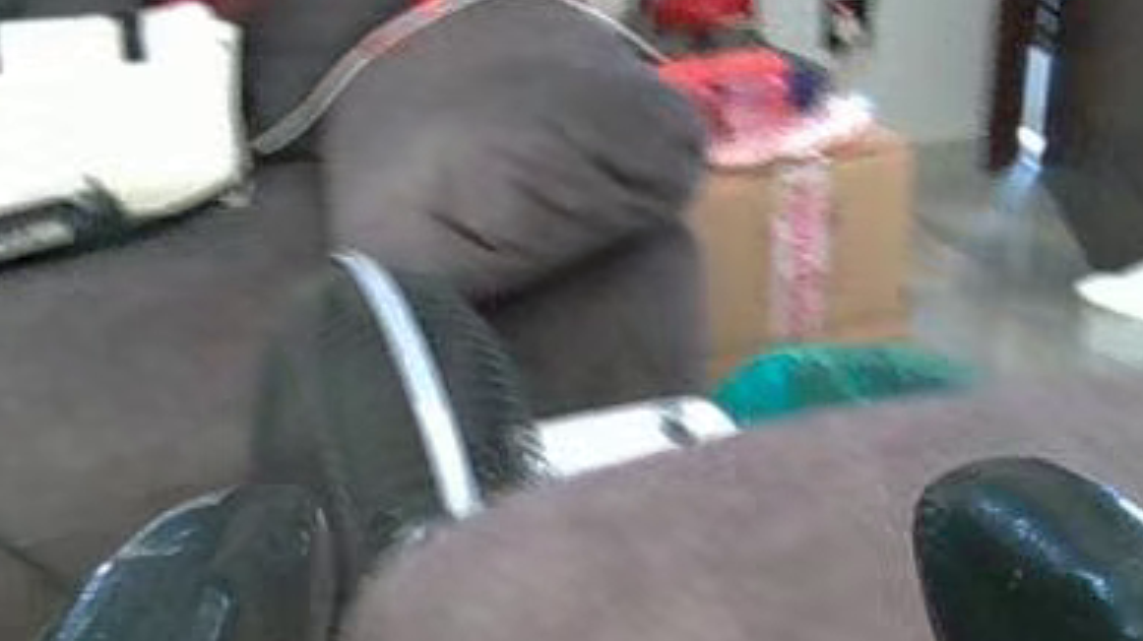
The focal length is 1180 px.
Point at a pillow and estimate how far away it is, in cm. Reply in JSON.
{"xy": [509, 143], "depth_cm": 79.8}
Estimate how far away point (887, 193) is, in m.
1.075
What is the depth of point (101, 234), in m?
0.960
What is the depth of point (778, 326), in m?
1.106
